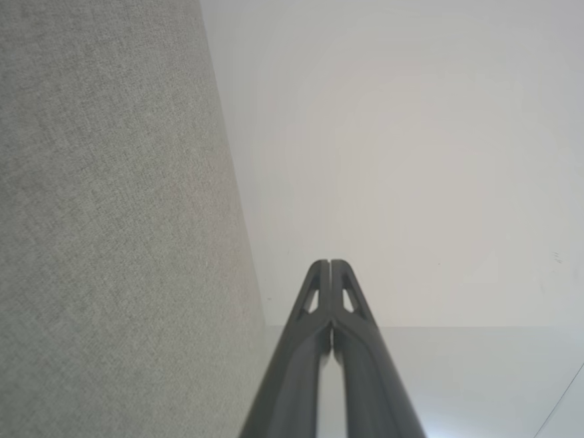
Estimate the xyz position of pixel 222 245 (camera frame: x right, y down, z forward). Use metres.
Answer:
(-0.071, 0.028, 0.353)

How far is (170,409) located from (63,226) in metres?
0.162

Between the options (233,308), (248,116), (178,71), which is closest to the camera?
(178,71)

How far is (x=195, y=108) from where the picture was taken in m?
0.304

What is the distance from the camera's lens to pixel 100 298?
0.188 metres

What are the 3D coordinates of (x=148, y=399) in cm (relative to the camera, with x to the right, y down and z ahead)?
(-9.4, 11.9, 22.8)

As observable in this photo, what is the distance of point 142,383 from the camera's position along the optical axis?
0.729ft

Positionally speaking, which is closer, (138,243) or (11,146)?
(11,146)

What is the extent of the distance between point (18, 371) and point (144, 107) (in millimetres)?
159

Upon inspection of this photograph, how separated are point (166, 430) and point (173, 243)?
5.32 inches

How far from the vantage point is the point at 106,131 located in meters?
0.192

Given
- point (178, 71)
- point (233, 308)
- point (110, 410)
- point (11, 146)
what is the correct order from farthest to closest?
point (233, 308)
point (178, 71)
point (110, 410)
point (11, 146)

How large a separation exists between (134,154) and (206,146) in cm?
11.5

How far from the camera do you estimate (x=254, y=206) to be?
0.694m

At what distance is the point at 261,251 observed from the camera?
2.479 ft

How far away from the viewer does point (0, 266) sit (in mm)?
139

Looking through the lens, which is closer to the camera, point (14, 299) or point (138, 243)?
point (14, 299)

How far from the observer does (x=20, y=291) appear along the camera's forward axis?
0.147 metres

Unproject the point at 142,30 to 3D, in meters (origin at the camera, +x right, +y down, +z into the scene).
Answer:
(-0.098, -0.124, 0.225)

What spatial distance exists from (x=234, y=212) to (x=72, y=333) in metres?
0.251

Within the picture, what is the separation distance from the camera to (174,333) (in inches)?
10.14

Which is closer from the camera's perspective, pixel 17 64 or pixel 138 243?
pixel 17 64

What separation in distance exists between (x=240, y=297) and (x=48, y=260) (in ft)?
0.885
